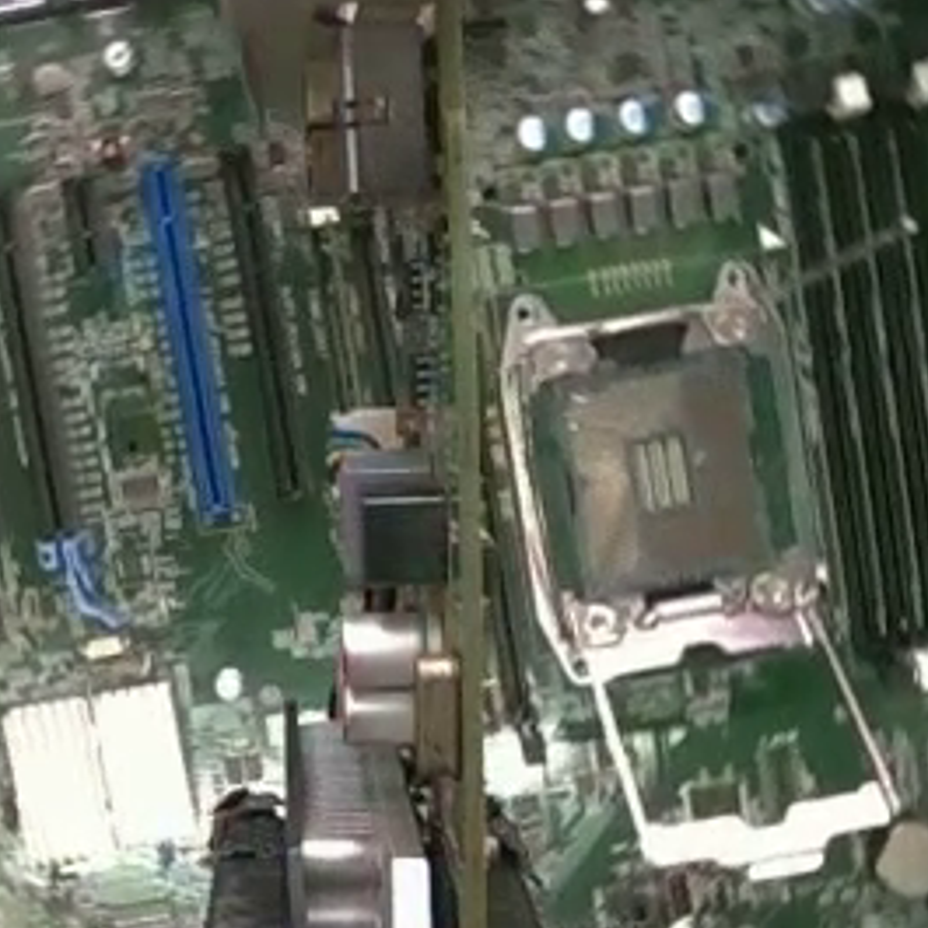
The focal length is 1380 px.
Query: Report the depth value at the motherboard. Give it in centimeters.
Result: 35.8
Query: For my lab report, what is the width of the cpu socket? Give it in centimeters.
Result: 7.7
